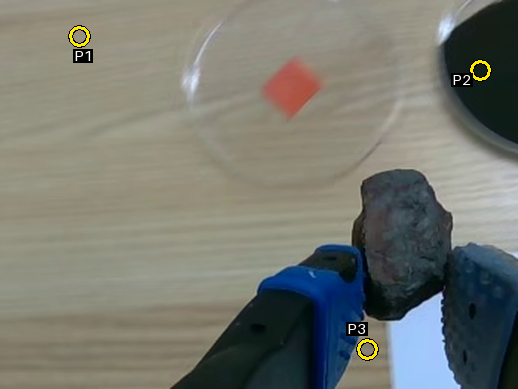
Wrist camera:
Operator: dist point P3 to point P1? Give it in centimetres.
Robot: 18.4 cm.
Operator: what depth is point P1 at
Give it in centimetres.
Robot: 27.6 cm.
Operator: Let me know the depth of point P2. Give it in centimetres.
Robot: 23.2 cm.
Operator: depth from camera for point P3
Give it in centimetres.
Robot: 21.2 cm.
